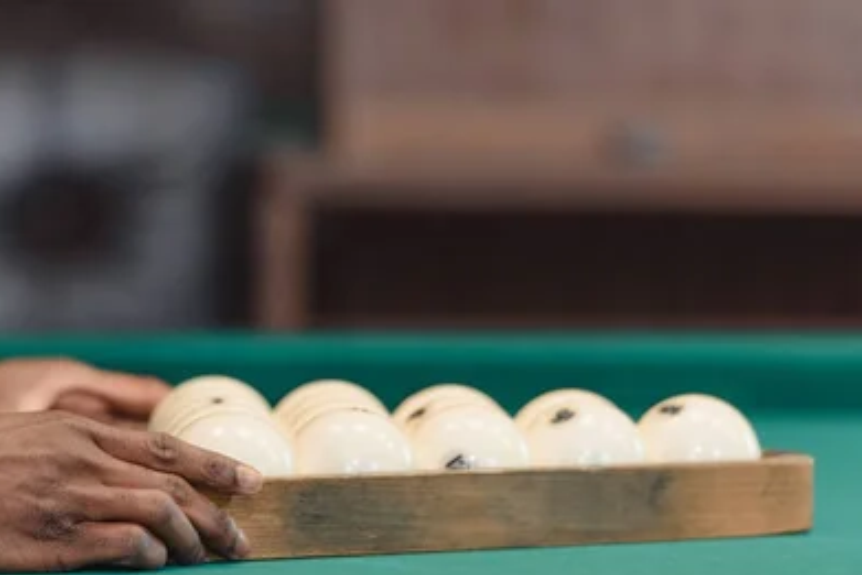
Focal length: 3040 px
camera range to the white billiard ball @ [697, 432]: 173.3 centimetres
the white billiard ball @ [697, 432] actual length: 7.0 centimetres
